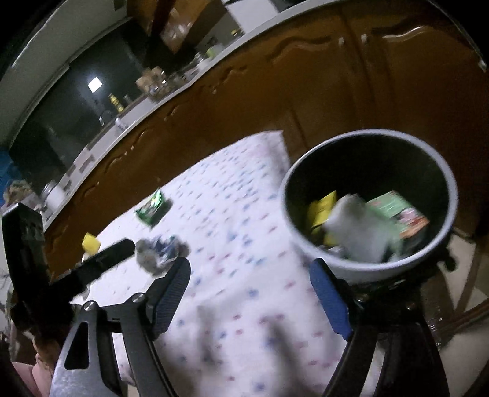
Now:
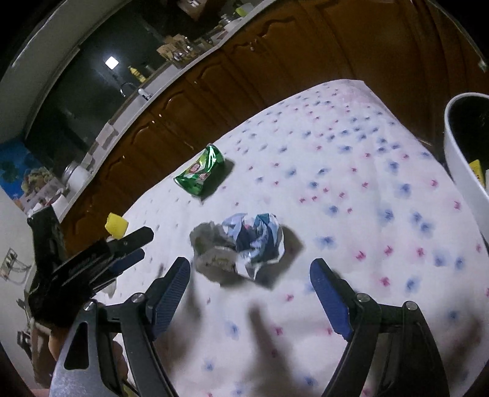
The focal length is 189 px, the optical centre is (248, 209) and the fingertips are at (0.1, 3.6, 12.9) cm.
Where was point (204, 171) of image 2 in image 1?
[153, 207]
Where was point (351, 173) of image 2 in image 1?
[224, 212]
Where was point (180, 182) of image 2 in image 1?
[138, 214]
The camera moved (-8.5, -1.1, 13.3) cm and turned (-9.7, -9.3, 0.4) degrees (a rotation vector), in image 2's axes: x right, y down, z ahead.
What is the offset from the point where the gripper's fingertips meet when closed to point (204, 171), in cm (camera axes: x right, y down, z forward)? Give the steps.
In image 1: (153, 207)
Lens distortion: too large to triangulate
Estimated depth: about 28.0 cm
Right of the camera: about -6.8 cm
Down from the camera: about -5.9 cm
Offset = (right, down, depth) - fingertips = (-6.8, -5.9, 28.0) - (0.1, 3.6, 12.9) = (-6.9, -9.5, 15.1) cm
Between the fingers? no
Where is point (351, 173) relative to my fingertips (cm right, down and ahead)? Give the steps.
In image 1: (224, 212)
Lens distortion: too large to triangulate
Estimated depth: about 15.2 cm
Right of the camera: about 9.5 cm
Down from the camera: about -3.3 cm
Offset = (right, down, depth) - fingertips = (9.5, -3.3, 15.2) - (0.1, 3.6, 12.9) = (9.4, -6.9, 2.3) cm
Between the fingers? no
